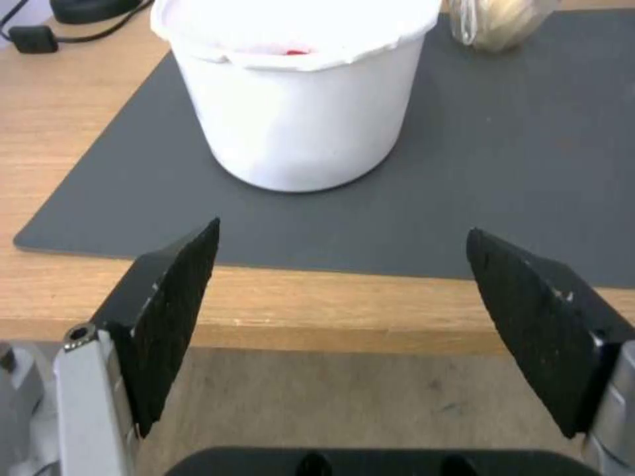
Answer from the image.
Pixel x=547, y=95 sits 355mm from the camera.
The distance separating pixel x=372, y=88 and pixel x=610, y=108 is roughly 304mm.
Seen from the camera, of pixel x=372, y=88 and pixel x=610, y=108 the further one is pixel x=610, y=108.
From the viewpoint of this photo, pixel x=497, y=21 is 364mm away.
